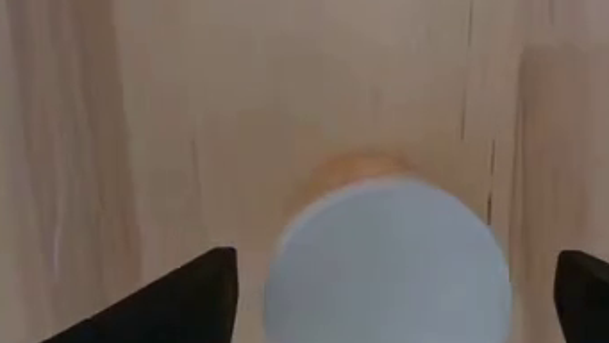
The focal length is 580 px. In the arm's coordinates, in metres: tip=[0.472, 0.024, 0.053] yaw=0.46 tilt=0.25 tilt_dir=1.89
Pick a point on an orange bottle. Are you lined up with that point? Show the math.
Orange bottle: at (388, 301)
Spot straight below the gripper: (408, 280)
Gap right in the image ≈ -0.004 m
Gap up in the image ≈ -0.004 m
Image right, in the arm's axes = (cos(yaw), sin(yaw)) = (cos(0.46), sin(0.46)) = (0.896, 0.444)
Image up, in the arm's axes = (-sin(yaw), cos(yaw)) = (-0.444, 0.896)
Move = gap right · image right + gap up · image up = -0.004 · (0.896, 0.444) + (-0.004) · (-0.444, 0.896) = (-0.002, -0.005) m
Goal = tip + move = (0.472, 0.024) + (-0.002, -0.005) = (0.470, 0.019) m
Distance to move = √((-0.002)² + (-0.005)²) = 0.005 m
Lined up (within 0.02 m)? 0.005 < 0.02, so yes
